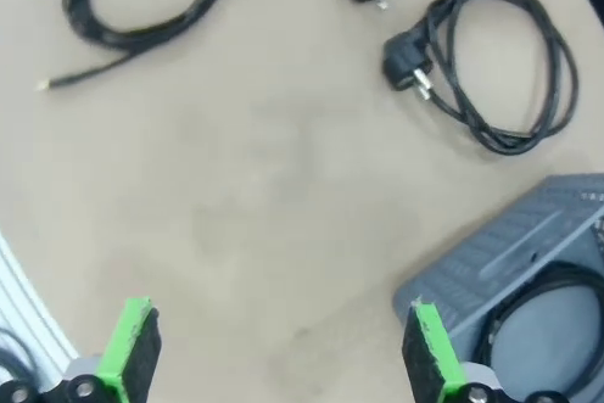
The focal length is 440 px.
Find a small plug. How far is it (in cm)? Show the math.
Pixel: (407, 66)
Edge pixels: (385, 75), (430, 60)
Apparent span = √((430 − 385)² + (75 − 60)²) = 47 px
Real span ≈ 3.7 cm
Depth = focal length × real span / apparent span = 440 × 3.7 / 47 = 34.6 cm
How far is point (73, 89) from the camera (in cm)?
32.3
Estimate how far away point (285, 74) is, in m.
0.340
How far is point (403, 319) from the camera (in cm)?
34.5
